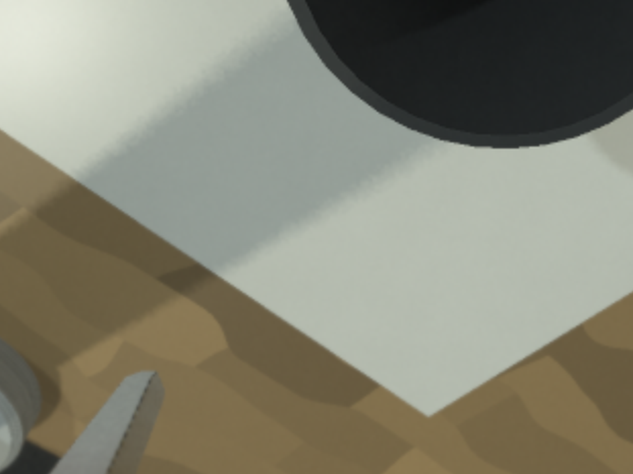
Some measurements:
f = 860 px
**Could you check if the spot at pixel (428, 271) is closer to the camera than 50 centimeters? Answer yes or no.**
yes

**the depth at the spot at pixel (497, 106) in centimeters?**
16.4 centimeters

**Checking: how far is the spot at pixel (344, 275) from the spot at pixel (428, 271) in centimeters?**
3.0 centimeters

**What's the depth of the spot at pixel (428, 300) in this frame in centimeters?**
31.9 centimeters

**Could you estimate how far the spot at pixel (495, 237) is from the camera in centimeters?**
29.5 centimeters

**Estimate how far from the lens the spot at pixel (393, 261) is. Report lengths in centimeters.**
31.0 centimeters

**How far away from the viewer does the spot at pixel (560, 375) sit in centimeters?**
33.5 centimeters

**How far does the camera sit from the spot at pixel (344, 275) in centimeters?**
31.8 centimeters

